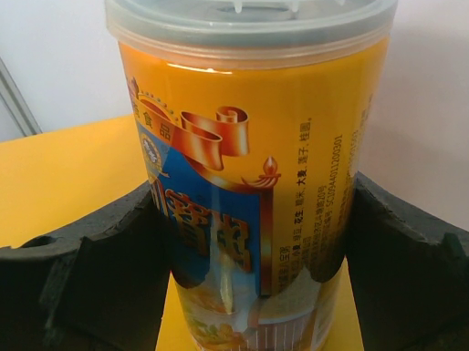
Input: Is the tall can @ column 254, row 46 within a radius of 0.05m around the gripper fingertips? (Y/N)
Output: N
